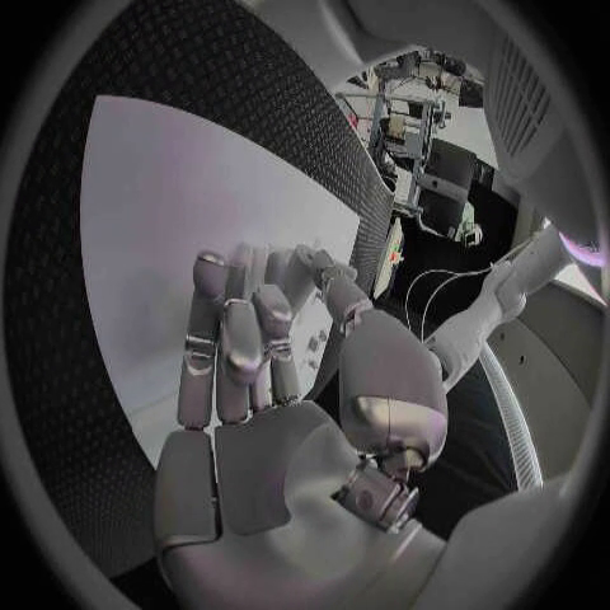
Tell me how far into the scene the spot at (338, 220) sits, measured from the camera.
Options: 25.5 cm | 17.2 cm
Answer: 25.5 cm
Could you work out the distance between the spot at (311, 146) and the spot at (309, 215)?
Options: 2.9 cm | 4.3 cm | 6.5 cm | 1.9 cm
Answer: 6.5 cm
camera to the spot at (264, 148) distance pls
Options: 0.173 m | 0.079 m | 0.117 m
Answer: 0.117 m
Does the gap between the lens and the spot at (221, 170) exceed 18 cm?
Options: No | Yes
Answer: No
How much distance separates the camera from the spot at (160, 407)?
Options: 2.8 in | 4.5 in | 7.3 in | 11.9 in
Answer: 4.5 in
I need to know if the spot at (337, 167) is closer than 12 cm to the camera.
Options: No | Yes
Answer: No
